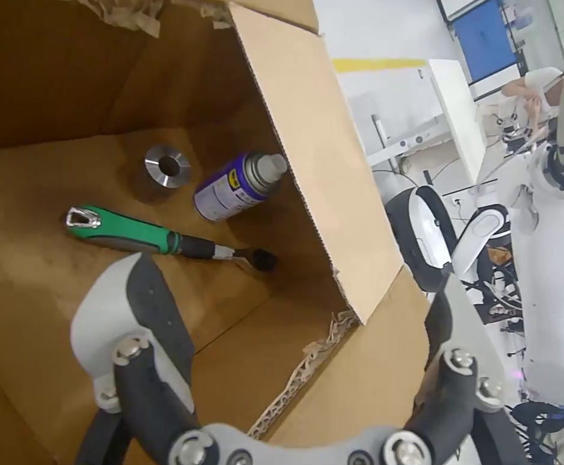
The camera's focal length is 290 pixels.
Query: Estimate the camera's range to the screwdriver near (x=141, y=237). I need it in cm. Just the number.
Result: 24.9
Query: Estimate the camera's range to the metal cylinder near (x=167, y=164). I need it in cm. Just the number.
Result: 25.7
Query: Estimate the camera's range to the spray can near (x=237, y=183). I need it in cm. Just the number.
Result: 25.6
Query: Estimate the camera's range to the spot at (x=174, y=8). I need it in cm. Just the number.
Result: 17.1
